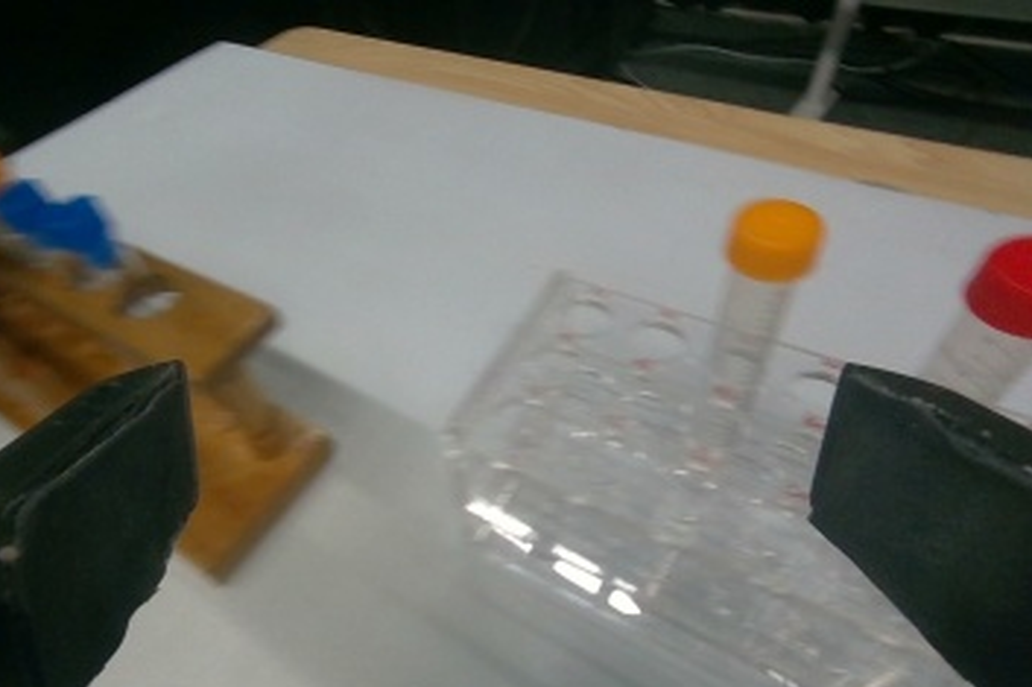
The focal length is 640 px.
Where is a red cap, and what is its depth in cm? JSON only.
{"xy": [1012, 287], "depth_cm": 12.4}
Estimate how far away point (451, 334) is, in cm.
30.6
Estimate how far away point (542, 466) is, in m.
0.174
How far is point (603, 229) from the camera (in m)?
0.349
